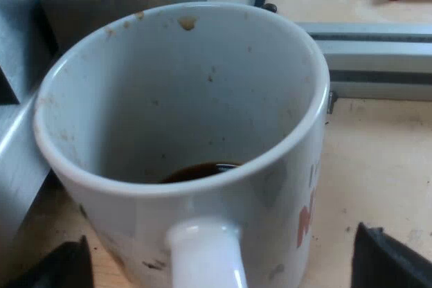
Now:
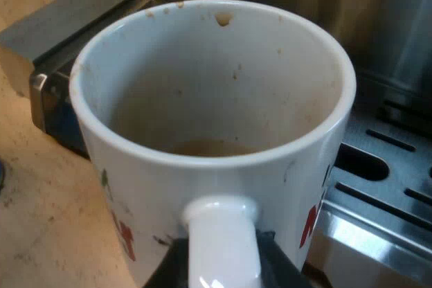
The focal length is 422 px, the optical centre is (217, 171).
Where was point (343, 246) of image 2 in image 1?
out of view
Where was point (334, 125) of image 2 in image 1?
moved
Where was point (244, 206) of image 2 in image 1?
moved
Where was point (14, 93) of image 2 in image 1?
out of view
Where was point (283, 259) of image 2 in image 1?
on the gripper
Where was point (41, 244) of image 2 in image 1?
out of view
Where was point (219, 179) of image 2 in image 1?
moved
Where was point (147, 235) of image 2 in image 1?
moved
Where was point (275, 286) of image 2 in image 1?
on the gripper
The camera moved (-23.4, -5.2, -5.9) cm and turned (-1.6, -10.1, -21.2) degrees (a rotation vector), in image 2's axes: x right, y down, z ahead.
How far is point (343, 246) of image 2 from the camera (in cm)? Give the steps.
In image 1: out of view, so can't triangulate
Depth by eye: about 21.8 cm
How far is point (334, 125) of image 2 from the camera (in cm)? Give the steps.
In image 1: it moved, so can't triangulate
Depth by eye: about 11.1 cm
